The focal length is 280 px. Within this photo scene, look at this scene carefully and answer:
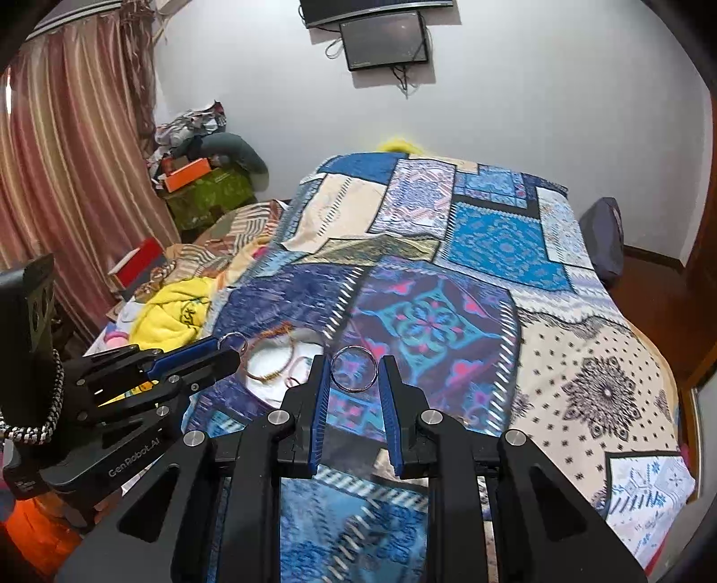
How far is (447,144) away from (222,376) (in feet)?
4.74

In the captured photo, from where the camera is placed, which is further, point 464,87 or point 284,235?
point 464,87

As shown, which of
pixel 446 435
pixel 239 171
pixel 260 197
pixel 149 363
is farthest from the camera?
pixel 260 197

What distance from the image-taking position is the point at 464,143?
1152mm

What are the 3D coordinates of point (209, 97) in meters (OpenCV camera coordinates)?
(-0.955, -1.354, 1.335)

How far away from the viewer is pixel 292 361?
0.902 ft

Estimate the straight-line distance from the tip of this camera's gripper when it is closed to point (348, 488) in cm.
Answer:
13.9

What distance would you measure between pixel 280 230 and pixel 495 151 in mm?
1165

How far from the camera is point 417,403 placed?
0.09m

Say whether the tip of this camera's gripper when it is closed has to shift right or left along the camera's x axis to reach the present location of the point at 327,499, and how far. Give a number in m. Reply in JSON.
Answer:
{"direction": "left", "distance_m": 0.019}

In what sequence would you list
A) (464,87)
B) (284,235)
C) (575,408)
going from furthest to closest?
(464,87) → (284,235) → (575,408)

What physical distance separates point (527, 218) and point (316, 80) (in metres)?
1.29

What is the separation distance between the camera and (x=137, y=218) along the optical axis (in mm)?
1375

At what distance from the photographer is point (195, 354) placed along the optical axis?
15.7 cm

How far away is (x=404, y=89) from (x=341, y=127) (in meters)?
0.41

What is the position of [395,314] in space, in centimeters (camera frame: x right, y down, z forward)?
(5.1, 2.0, 30.8)

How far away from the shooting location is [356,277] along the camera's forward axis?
1.185 ft

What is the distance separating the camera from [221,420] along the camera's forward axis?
247 millimetres

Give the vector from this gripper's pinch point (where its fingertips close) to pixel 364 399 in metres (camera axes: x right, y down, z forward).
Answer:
(0.014, 0.065, 0.132)

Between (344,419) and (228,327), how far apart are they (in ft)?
0.71

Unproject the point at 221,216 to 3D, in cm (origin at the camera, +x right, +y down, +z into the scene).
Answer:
(-62.5, -38.8, 120.7)

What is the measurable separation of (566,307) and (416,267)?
241 millimetres

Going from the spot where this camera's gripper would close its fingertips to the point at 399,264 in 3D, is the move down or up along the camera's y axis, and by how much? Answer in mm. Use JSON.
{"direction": "up", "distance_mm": 82}

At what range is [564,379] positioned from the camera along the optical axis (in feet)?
0.70

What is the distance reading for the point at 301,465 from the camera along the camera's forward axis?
6.2 cm

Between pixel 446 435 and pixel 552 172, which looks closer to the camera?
pixel 446 435

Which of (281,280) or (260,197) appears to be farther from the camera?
(260,197)
